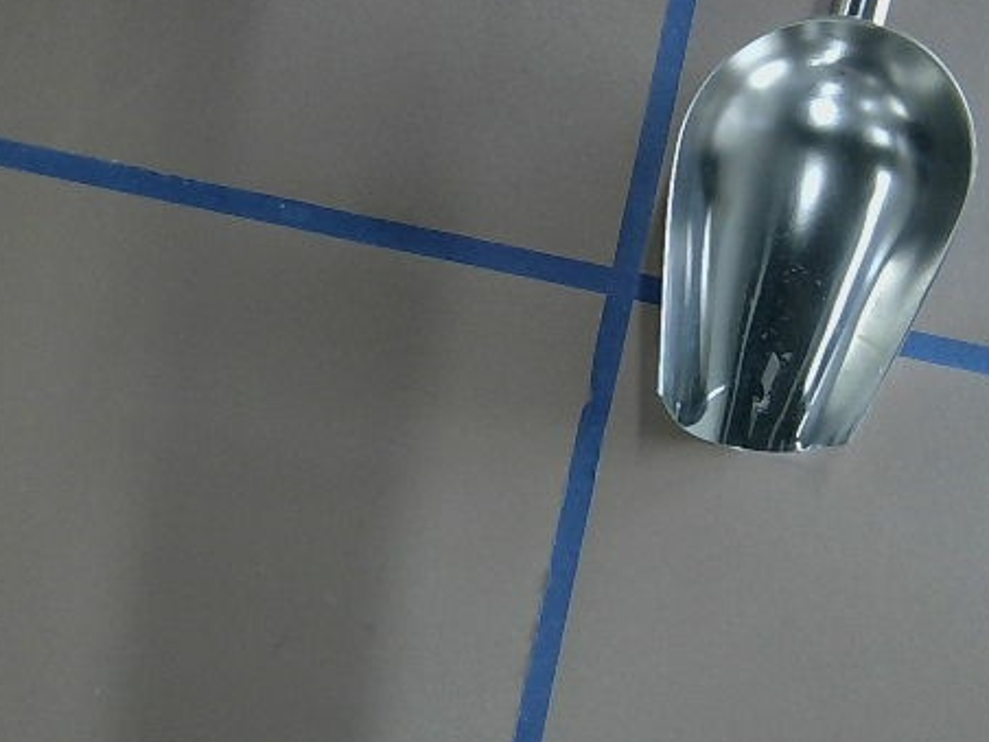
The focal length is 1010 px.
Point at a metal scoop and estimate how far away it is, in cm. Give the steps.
Pixel: (825, 143)
Endpoints: (710, 78), (971, 165)
Apparent size = √((971 - 710)² + (165 - 78)²) = 275 px
Physical size ≈ 8.8 cm
Distance from the camera = focal length · physical size / apparent size = 1010 · 8.8 / 275 = 32.3 cm
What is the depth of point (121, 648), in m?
0.36
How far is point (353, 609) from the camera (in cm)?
35.9
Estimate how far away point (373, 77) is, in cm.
36.8
